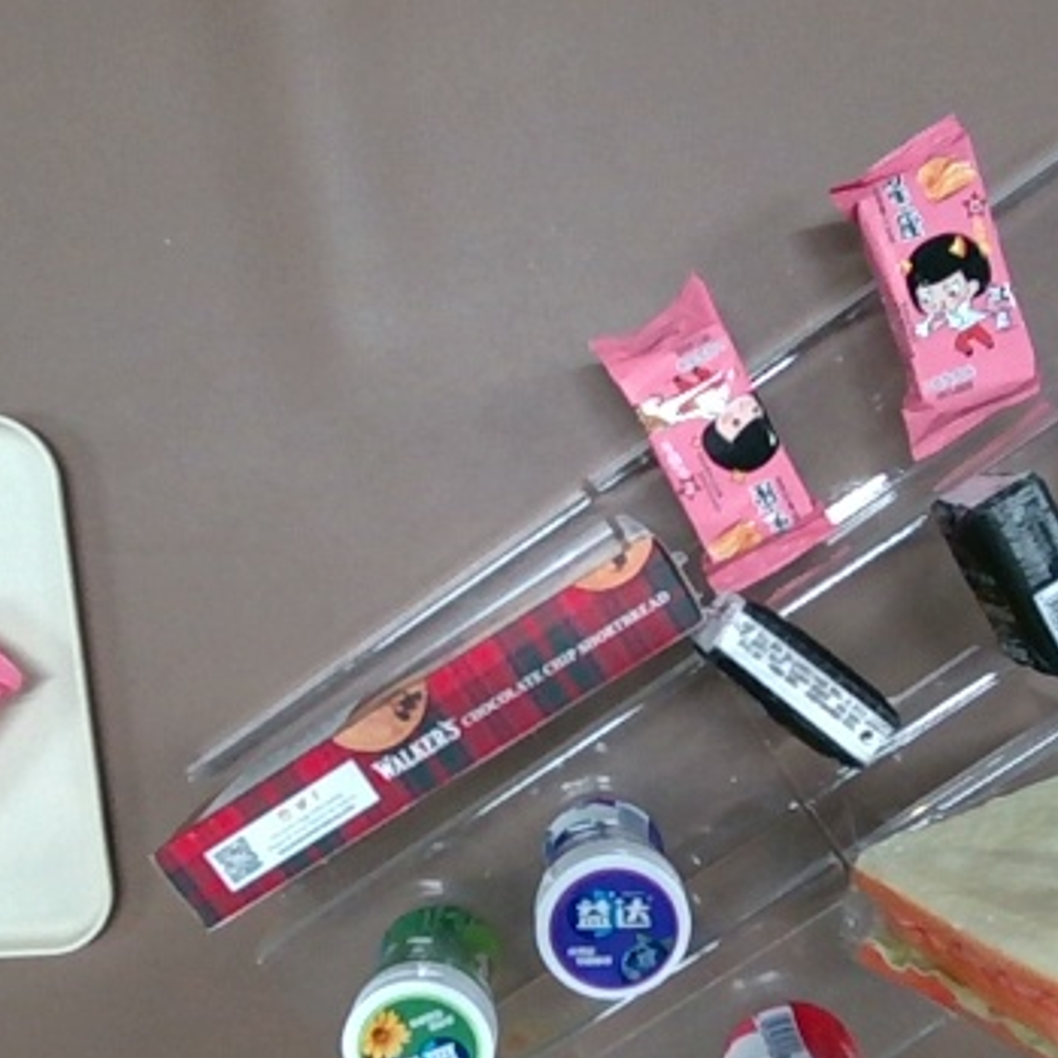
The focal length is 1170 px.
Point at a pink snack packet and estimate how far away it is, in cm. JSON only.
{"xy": [923, 210], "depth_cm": 46.4}
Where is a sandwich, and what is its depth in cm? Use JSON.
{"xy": [1056, 910], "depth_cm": 35.1}
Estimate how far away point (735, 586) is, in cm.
49.8
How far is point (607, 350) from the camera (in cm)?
48.3
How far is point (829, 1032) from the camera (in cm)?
41.7
